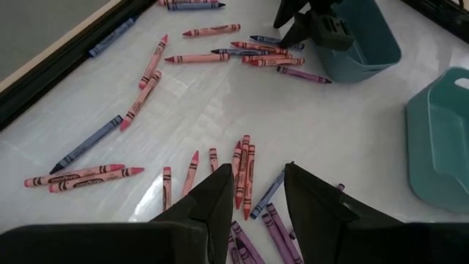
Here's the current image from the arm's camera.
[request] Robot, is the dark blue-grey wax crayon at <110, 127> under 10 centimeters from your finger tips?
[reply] No
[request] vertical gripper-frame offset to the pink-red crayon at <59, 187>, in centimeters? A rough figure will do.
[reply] 8 down
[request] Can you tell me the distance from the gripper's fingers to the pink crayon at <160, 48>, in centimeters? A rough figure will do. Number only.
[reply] 28
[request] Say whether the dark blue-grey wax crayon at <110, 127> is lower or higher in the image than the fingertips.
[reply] Higher
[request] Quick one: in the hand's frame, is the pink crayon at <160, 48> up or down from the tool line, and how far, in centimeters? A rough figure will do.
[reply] 5 up
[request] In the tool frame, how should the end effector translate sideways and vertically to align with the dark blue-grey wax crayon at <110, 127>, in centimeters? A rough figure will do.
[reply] 16 left, then 3 down
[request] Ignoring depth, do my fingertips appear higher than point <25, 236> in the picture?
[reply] Yes
